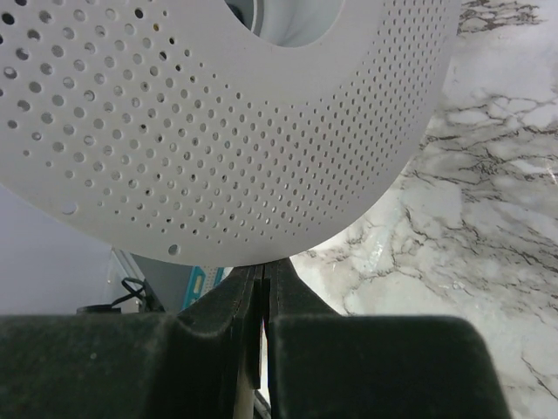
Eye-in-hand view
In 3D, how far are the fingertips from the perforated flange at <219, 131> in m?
It's 0.069 metres.

